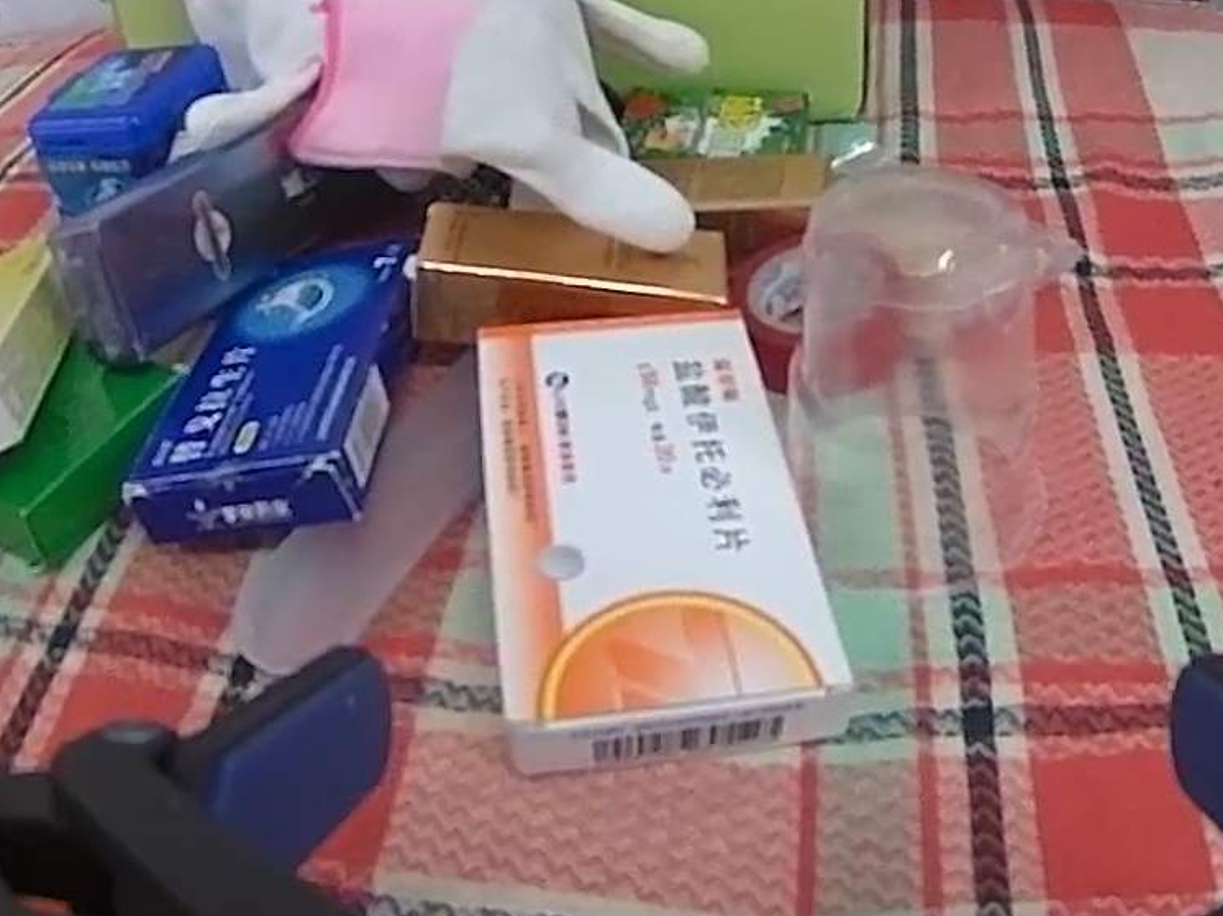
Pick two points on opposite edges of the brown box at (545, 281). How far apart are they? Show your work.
Real size ≈ 7.9 cm
Endpoints: (416, 271), (725, 296)
Size in the image = sqrt((725 - 416)^2 + (296 - 271)^2) = 310 px
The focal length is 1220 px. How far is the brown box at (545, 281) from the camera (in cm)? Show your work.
Depth = focal length * real size / size in the image = 1220 * 7.9 / 310 = 31.1 cm
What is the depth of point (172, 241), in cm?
29.0
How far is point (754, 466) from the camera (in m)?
0.26
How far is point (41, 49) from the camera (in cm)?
52.2
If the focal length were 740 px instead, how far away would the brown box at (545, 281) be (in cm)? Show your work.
Depth = focal length * real size / size in the image = 740 * 7.9 / 310 = 18.9 cm
